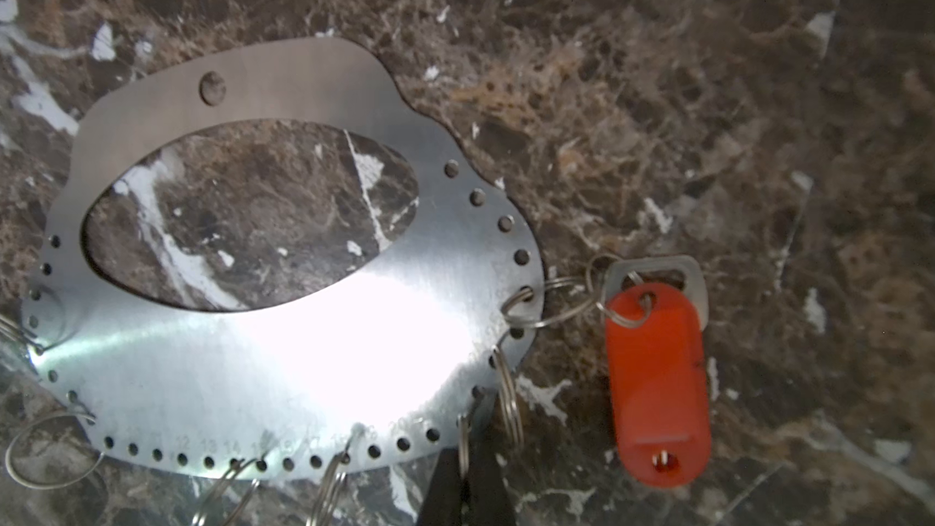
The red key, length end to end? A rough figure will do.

About 5 cm.

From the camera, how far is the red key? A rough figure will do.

About 9 cm.

